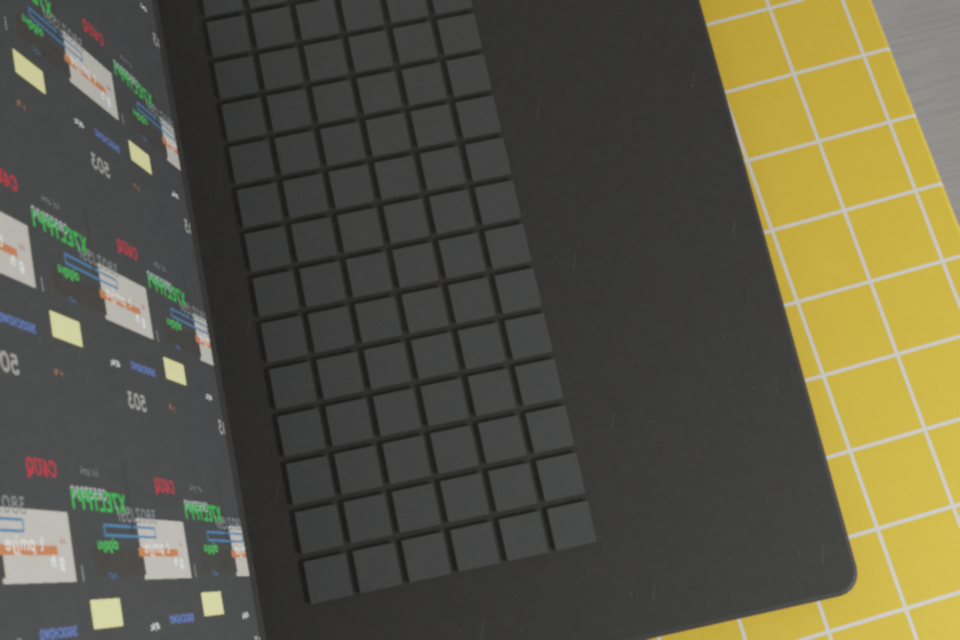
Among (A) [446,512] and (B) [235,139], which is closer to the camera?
(A) [446,512]

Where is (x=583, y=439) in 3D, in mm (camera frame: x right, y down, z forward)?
(40, 47, 482)

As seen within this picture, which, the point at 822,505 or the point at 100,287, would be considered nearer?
the point at 100,287

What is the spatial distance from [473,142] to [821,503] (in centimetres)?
20.0

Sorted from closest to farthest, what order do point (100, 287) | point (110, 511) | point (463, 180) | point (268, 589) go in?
point (110, 511)
point (100, 287)
point (268, 589)
point (463, 180)

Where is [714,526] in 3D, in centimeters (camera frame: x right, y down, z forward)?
(9.0, 7.9, 47.5)

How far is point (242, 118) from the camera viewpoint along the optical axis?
0.51m

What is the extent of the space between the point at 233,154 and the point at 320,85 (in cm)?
4.6

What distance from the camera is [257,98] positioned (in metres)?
0.51

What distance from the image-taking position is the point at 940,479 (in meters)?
0.49

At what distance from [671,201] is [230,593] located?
9.09 inches

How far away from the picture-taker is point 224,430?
0.47 meters

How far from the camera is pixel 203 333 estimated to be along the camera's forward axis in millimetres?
476

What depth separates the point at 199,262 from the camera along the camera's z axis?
494 mm

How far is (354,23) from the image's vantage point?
520 mm

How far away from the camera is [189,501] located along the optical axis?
419 millimetres

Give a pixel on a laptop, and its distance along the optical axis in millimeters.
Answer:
(391, 328), 491 millimeters

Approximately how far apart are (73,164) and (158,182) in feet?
0.25
